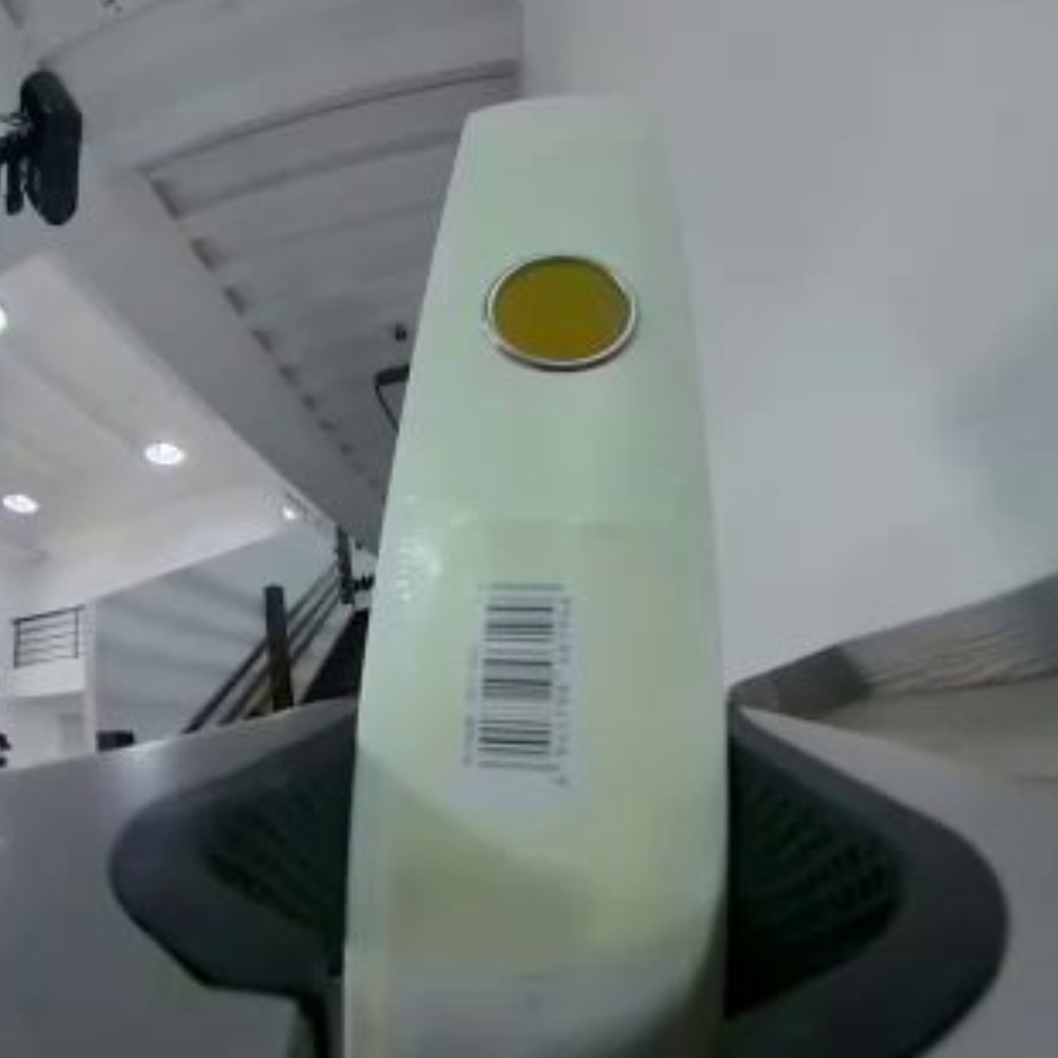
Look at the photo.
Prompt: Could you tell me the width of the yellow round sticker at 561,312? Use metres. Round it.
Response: It measures about 0.03 m.

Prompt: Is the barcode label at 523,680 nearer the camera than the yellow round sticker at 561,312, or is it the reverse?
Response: The barcode label is closer to the camera.

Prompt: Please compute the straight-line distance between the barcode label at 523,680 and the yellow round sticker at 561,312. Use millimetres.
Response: Estimated: 69 mm.

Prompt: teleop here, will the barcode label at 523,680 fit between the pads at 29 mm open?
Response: yes

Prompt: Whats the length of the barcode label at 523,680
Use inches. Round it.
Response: close to 1 in

